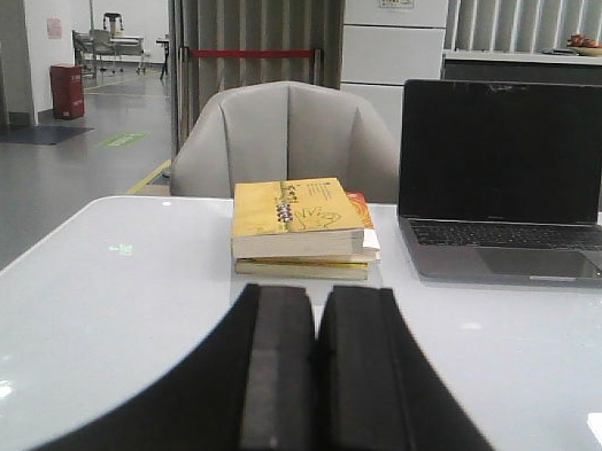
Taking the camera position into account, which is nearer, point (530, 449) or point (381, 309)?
point (381, 309)

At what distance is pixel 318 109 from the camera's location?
1.206m

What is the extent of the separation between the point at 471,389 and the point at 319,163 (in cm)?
80.0

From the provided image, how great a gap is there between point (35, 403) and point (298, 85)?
939mm

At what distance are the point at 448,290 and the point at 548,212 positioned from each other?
0.310m

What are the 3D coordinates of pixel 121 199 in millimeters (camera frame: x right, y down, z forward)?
(-289, -43, 919)

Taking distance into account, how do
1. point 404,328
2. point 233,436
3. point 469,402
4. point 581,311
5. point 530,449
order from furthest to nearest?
point 581,311 → point 469,402 → point 530,449 → point 404,328 → point 233,436

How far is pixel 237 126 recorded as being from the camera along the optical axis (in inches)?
46.24

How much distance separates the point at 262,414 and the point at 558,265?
0.679 meters

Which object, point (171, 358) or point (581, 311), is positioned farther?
point (581, 311)

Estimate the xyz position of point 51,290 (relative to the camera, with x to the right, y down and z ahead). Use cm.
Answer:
(-26.4, 6.9, 61.3)

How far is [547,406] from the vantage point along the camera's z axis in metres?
0.443

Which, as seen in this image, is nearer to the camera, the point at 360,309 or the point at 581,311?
the point at 360,309

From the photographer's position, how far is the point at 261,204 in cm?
69.9

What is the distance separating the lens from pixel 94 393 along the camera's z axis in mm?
448

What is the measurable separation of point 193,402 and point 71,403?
1.320 ft

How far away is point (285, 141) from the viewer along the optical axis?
122.4 centimetres

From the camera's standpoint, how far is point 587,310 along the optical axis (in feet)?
1.942

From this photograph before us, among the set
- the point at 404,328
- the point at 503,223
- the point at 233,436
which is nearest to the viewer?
the point at 233,436

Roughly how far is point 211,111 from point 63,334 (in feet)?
2.369

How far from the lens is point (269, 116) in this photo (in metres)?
1.204

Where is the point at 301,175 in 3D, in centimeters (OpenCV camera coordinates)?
(0.1, -11.0, 122.1)

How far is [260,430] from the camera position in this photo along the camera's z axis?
7.6 centimetres
